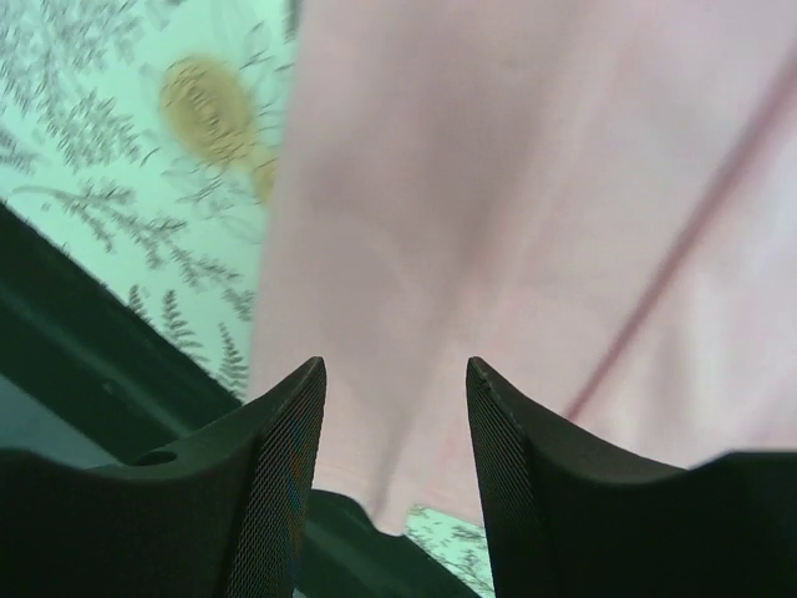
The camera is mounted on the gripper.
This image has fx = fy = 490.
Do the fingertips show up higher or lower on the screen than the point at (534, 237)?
lower

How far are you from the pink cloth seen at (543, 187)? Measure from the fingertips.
3.4 in

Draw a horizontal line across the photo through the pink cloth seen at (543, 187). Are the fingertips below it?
yes

